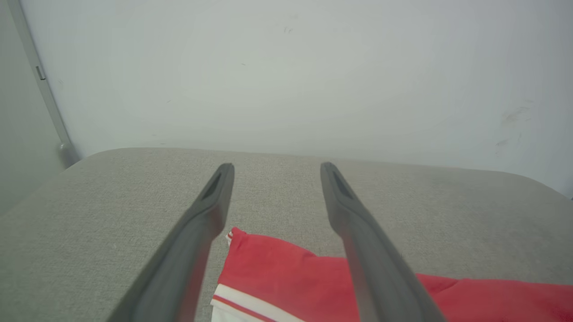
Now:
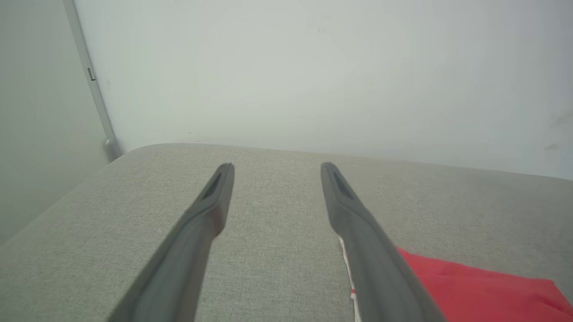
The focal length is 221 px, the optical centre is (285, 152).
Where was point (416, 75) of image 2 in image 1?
[379, 77]
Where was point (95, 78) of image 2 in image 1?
[45, 78]
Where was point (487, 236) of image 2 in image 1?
[440, 233]
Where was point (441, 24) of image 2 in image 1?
[401, 29]
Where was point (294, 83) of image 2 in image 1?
[262, 84]
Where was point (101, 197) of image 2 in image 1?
[51, 211]
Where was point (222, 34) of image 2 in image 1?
[184, 32]
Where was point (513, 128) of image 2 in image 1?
[467, 126]
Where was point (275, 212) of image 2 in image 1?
[240, 219]
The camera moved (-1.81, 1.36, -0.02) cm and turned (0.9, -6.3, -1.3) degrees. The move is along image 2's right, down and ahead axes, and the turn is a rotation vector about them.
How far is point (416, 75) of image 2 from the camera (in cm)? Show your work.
Same point in image 1: (379, 77)
Lens distortion: small
With the camera's turn undone = (379, 77) rotated by (-0.9, 6.3, 1.3) degrees = (410, 79)
Parallax in x = 410 - 416 = -6 px, too small to triangulate
Estimated depth ≈ 56.7 cm
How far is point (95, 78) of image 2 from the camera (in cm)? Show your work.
Same point in image 1: (45, 78)
Lens distortion: too large to triangulate
Estimated depth ≈ 65.3 cm
